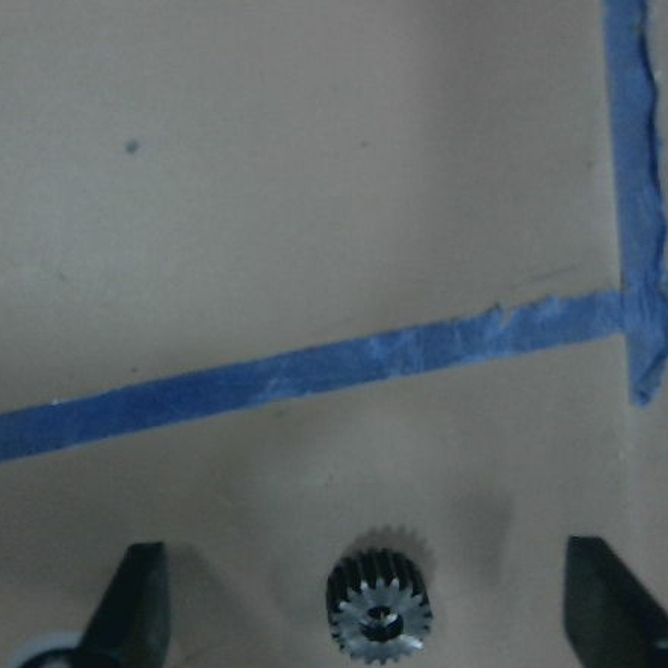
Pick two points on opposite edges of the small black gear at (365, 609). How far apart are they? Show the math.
Physical size: about 2.2 cm
Edge pixels: (328, 619), (425, 593)
Size in the image = sqrt((425 - 328)^2 + (619 - 593)^2) = 100 px
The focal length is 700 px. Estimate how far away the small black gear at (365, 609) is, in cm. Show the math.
Distance from the camera = focal length * physical size / size in the image = 700 * 2.2 / 100 = 15.4 cm
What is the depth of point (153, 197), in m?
0.131
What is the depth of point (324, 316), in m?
0.139
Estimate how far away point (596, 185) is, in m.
0.135
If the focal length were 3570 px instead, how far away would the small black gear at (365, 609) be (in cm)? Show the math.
Distance from the camera = focal length * physical size / size in the image = 3570 * 2.2 / 100 = 78.5 cm
